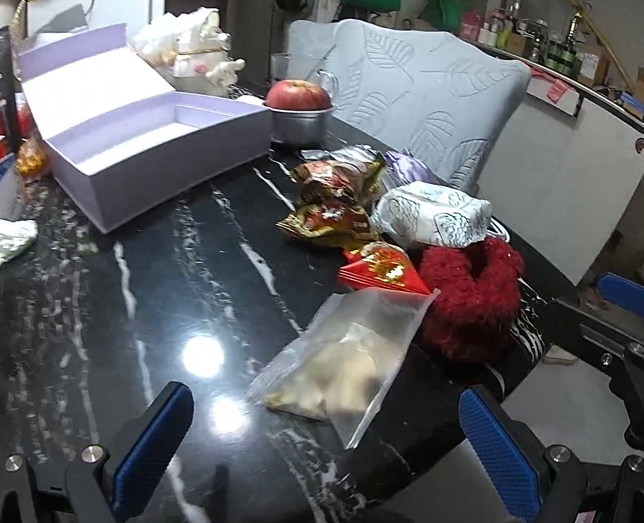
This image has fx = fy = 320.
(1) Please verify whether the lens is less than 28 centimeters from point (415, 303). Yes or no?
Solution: Yes
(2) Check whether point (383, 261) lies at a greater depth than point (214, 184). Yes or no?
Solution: No
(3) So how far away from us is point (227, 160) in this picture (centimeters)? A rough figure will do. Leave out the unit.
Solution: 33
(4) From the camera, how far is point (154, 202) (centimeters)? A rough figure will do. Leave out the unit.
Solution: 27
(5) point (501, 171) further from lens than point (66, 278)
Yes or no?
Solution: Yes
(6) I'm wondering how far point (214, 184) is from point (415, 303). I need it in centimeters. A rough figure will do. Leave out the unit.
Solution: 24
